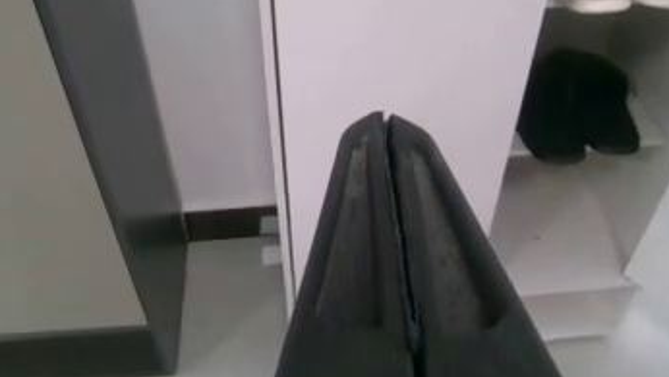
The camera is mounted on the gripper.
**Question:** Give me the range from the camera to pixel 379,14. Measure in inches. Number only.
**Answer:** 20

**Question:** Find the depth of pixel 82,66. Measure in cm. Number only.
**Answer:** 55

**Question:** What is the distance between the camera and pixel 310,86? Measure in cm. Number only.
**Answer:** 55

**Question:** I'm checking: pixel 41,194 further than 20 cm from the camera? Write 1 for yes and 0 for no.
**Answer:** 1

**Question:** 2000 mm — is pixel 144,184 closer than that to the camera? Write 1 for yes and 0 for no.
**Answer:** 1

